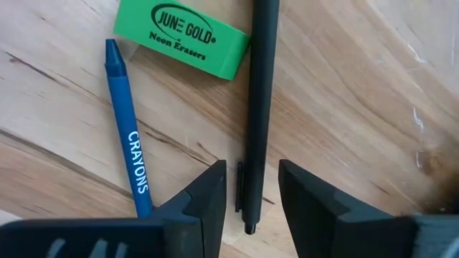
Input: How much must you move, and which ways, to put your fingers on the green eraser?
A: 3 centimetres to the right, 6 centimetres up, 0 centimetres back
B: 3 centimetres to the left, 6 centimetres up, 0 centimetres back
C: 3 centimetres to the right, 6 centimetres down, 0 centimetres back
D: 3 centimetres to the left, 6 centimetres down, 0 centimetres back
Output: B
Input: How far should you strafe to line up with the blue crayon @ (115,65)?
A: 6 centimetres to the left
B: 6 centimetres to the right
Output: A
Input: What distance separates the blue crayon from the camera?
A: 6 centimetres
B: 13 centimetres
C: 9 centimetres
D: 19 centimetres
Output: C
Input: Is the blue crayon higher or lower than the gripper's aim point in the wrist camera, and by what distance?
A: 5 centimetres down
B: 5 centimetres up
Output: B
